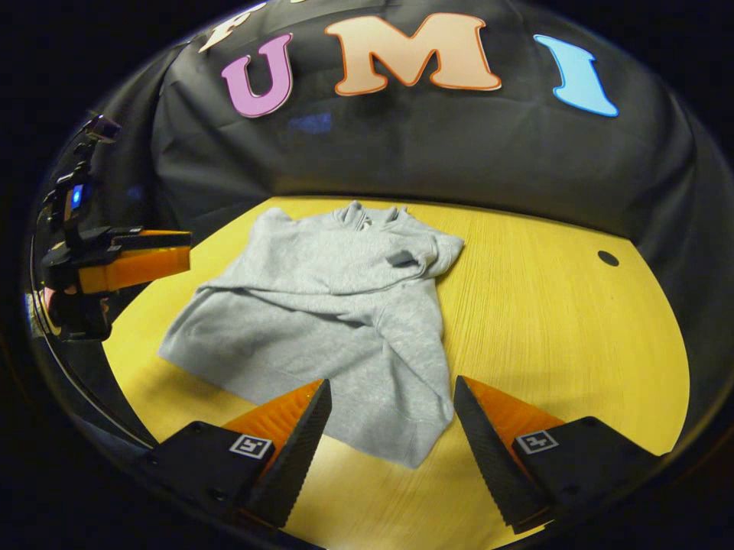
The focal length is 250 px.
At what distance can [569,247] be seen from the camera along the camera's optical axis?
0.389 m

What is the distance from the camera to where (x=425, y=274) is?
1.078 ft

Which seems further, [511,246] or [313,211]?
[313,211]

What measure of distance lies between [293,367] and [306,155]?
632mm

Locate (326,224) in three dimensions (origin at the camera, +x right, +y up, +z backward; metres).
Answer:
(-0.090, 0.125, -0.526)

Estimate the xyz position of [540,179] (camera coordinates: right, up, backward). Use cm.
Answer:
(39.5, 26.0, -42.3)

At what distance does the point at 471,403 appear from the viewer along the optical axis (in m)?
0.108

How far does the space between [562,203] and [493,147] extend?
231 millimetres

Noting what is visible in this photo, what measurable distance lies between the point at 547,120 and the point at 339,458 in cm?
73.2

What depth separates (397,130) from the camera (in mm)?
491

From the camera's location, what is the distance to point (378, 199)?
0.661 m

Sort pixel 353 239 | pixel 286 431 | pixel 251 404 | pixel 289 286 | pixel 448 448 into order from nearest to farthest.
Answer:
pixel 286 431
pixel 448 448
pixel 251 404
pixel 289 286
pixel 353 239

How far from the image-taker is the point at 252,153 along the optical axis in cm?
66.7

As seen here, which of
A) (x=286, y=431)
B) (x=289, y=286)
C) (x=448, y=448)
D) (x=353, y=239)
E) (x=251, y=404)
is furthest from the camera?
(x=353, y=239)

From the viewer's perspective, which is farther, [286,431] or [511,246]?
[511,246]

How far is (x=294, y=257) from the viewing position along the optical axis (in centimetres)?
41.6

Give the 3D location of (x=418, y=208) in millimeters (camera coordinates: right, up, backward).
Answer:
(127, 190, -587)

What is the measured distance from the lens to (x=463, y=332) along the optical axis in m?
0.273

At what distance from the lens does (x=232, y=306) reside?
1.154 ft

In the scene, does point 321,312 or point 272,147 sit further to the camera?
point 272,147

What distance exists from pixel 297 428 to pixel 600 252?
631 mm

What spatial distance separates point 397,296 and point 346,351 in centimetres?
10.0

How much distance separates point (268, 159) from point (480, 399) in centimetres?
84.6
